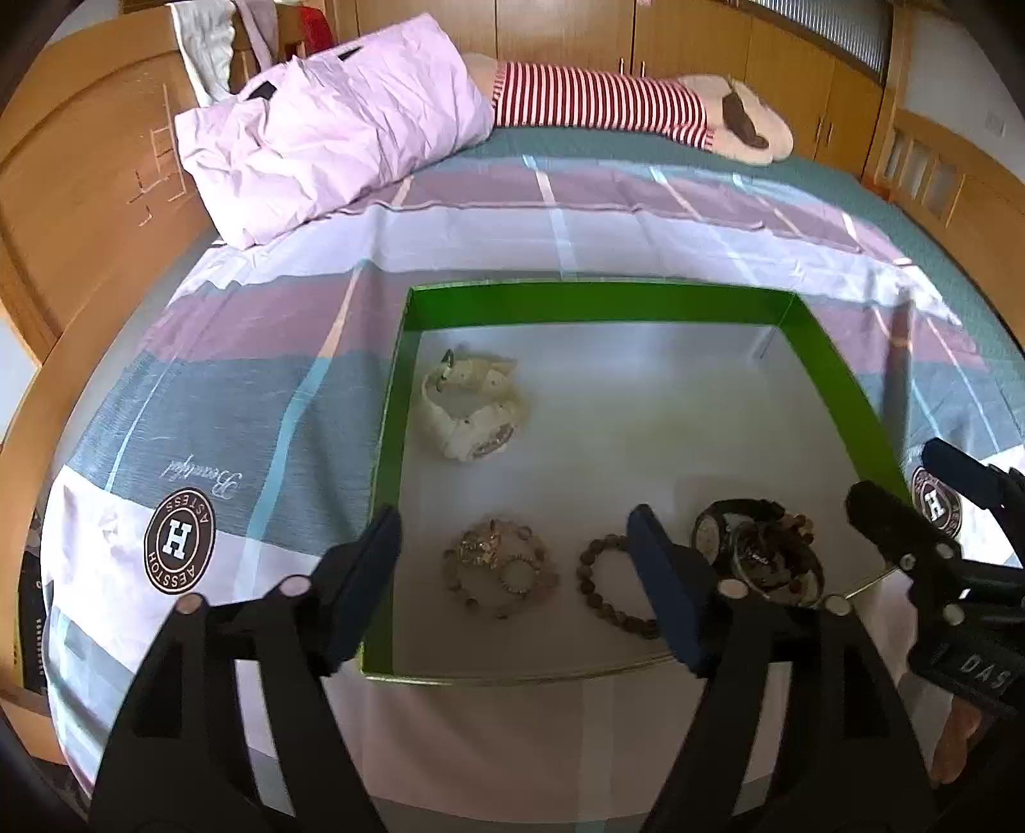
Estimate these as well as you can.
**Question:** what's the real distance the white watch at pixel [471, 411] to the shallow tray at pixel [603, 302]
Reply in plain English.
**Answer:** The white watch at pixel [471, 411] and the shallow tray at pixel [603, 302] are 4 in apart.

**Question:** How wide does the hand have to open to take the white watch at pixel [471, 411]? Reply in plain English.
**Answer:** The real-world width of the white watch at pixel [471, 411] is close to 2 in.

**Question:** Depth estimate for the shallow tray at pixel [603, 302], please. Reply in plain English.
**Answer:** The shallow tray at pixel [603, 302] sits 9 in from the camera.

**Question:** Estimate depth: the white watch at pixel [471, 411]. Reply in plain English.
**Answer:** The white watch at pixel [471, 411] lies at roughly 8 in from the camera.

